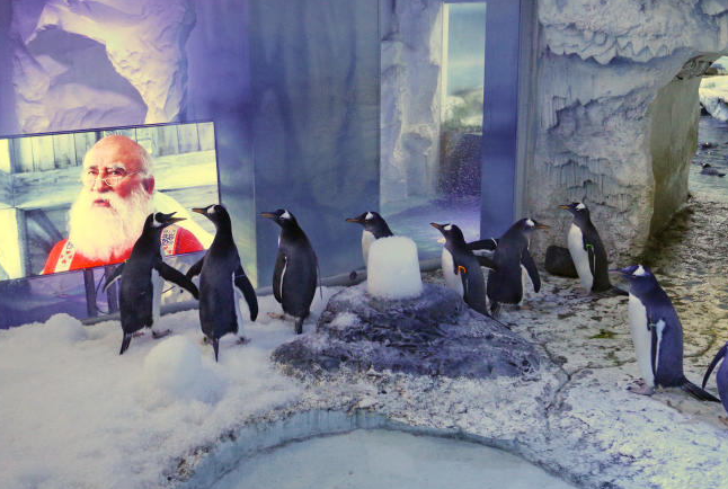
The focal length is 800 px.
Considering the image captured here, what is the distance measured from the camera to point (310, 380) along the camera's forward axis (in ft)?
12.8

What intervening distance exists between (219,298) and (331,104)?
1.86 m

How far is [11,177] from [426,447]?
2.63 m

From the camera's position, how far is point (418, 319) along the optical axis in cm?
425

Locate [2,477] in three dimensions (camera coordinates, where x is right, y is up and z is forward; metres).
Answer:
(-1.36, -0.88, 2.99)

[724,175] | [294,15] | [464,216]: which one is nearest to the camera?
[294,15]

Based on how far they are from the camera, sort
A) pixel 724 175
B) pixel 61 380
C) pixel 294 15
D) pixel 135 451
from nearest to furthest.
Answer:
pixel 135 451
pixel 61 380
pixel 294 15
pixel 724 175

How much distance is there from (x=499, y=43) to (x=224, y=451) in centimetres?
376

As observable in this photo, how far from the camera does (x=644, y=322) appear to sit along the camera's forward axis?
12.8ft

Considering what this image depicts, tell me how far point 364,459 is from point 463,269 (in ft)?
5.56

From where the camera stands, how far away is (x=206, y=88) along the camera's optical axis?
4751 millimetres

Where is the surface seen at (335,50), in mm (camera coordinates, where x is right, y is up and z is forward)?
(-193, 1301, 5364)

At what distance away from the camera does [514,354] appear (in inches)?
162

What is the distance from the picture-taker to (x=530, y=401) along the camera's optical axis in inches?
149

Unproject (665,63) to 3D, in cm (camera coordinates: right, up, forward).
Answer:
(200, 120, 537)

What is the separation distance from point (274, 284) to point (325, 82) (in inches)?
58.3

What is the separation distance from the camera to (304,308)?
4542 mm

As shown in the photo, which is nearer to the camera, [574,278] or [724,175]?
[574,278]

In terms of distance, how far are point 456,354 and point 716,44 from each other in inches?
106

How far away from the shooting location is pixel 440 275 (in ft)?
19.6

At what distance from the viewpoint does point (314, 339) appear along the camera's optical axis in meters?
4.18
